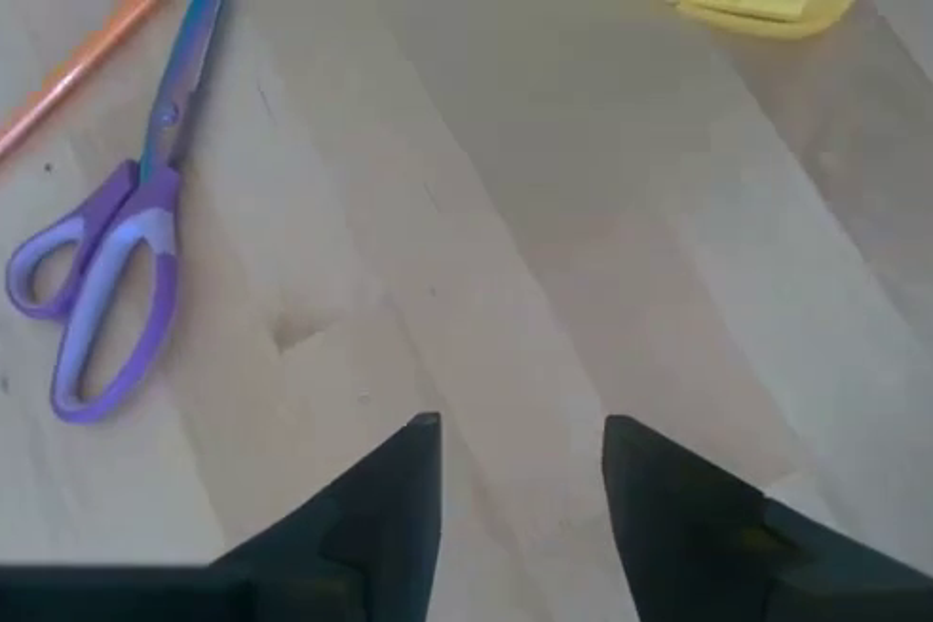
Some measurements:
Operator: Estimate the left/right move needed to align the gripper with the scissors at (116, 286). Report lengths in cm.
Robot: left 14.8
Operator: how far forward along the gripper's pointing direction is the scissors at (116, 286) relative to the finger tips
Report lengths in cm.
Robot: 13.7
